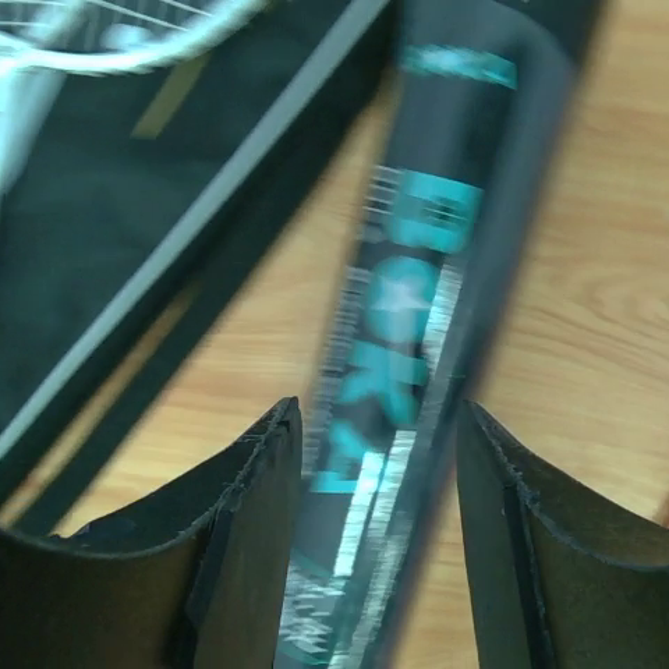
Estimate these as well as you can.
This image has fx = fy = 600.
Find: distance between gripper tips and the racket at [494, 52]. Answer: About 11.6 centimeters
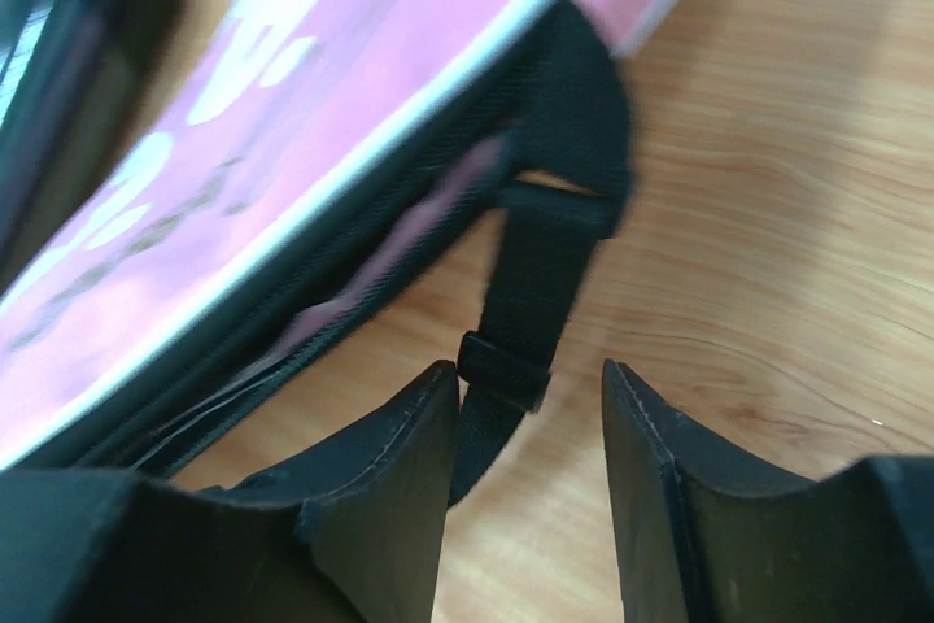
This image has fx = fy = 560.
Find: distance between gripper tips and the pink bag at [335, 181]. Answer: About 7.8 centimeters
